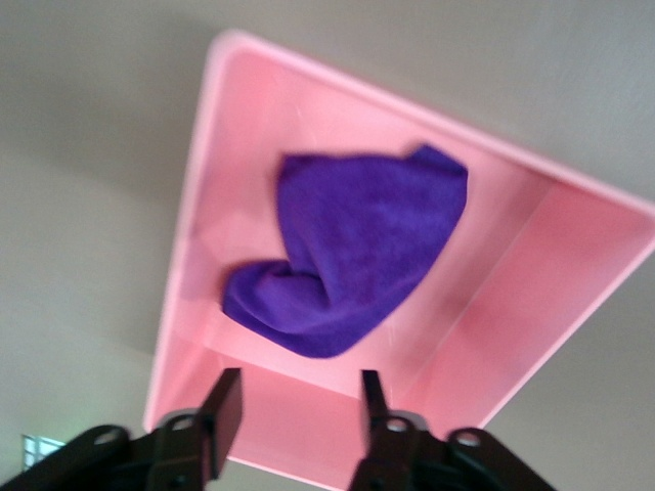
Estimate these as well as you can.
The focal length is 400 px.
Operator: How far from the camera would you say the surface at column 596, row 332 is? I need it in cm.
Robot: 36.2 cm.
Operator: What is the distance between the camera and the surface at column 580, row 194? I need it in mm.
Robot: 263 mm.
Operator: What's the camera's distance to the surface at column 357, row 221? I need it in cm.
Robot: 29.3 cm.
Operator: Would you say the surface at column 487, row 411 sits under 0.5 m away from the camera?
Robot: Yes.
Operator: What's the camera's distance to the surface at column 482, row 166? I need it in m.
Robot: 0.292 m.
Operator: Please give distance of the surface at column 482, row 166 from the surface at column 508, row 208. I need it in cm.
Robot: 4.2 cm.
